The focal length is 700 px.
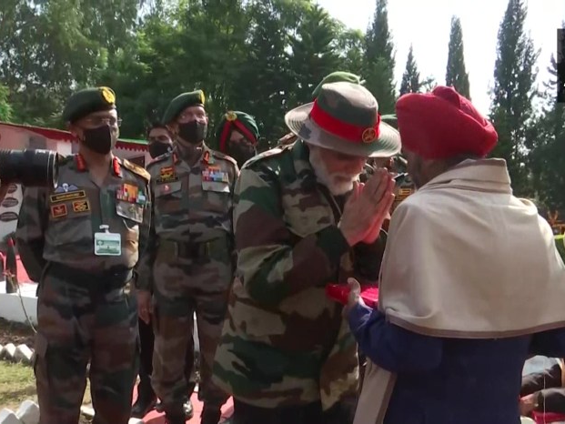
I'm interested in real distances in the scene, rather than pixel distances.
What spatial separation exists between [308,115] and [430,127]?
20.9 inches

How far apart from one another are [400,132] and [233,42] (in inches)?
1139

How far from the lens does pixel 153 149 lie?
505cm

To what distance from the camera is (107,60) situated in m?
28.0

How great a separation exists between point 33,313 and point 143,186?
12.7ft

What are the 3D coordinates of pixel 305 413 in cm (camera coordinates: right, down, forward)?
(7, 63, 222)

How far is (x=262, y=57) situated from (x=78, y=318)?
26.4 m

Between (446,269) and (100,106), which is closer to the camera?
(446,269)

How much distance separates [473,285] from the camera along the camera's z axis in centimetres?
172

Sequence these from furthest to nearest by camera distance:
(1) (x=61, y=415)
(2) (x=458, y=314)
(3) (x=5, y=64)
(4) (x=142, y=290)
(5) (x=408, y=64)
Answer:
1. (5) (x=408, y=64)
2. (3) (x=5, y=64)
3. (4) (x=142, y=290)
4. (1) (x=61, y=415)
5. (2) (x=458, y=314)

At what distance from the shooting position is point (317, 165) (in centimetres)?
218

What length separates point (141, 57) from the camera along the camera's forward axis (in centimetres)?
2823

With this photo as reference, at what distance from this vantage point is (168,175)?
4.27 meters

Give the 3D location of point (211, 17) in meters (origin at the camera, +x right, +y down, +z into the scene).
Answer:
(-3.13, -8.57, 31.22)

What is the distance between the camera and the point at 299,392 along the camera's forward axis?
2.16 meters

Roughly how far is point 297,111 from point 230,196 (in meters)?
1.94

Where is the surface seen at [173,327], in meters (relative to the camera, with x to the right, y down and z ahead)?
(-0.64, 0.67, 4.14)

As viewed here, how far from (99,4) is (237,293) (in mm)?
27638

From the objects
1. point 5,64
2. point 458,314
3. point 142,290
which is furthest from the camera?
point 5,64

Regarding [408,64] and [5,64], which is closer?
[5,64]

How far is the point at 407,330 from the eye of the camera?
1.71 metres

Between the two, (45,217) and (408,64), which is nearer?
(45,217)

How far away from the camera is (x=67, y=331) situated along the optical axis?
10.6 feet
